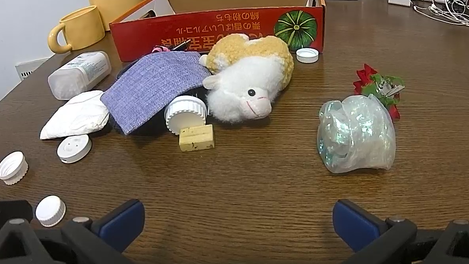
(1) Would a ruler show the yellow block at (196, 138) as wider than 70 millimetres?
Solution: Nope
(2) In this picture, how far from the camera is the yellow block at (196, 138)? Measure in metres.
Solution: I'd estimate 0.262 metres.
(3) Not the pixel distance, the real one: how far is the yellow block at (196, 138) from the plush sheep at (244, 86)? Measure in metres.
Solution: Estimated: 0.063 metres.
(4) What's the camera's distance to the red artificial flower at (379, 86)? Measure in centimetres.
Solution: The depth is 25.1 centimetres.
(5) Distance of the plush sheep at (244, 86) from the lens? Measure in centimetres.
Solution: The camera is 26.2 centimetres from the plush sheep at (244, 86).
